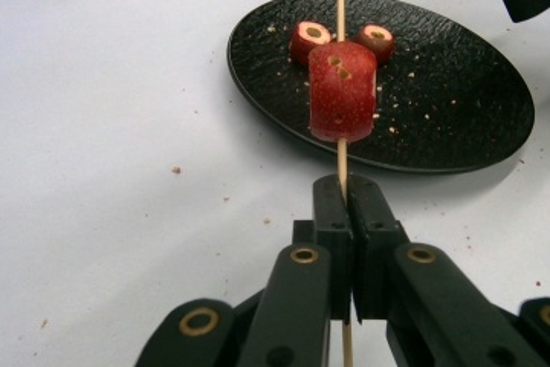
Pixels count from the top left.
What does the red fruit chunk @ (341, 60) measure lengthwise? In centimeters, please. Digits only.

2.5

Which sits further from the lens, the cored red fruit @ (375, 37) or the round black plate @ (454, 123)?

cored red fruit

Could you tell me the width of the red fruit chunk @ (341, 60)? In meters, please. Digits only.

0.017

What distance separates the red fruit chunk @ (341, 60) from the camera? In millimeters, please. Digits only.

84

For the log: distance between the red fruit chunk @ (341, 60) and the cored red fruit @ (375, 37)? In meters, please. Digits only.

0.187

